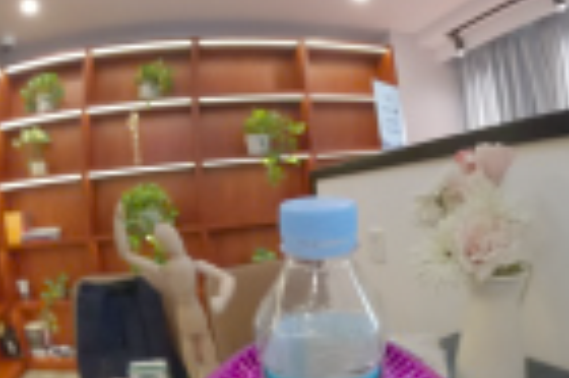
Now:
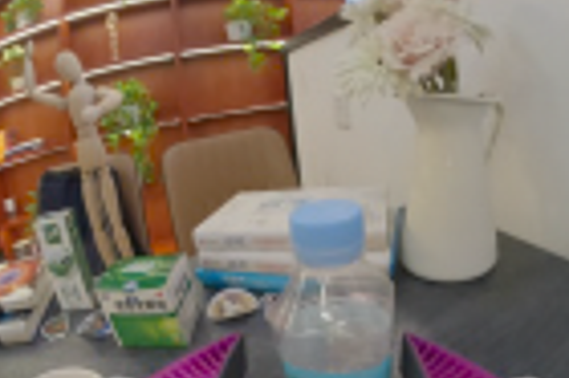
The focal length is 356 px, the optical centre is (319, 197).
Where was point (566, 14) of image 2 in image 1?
out of view
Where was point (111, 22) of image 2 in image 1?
[133, 122]
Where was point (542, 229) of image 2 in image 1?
[559, 354]
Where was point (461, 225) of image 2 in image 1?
[502, 367]
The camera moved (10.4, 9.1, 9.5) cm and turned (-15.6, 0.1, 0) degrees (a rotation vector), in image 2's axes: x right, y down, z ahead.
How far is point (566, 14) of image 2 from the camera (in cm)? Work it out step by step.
Same point in image 1: out of view, so can't triangulate
Depth ≈ 29.6 cm
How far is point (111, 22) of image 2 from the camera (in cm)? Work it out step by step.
Same point in image 1: (133, 122)
Lens distortion: too large to triangulate
Depth ≈ 178.3 cm
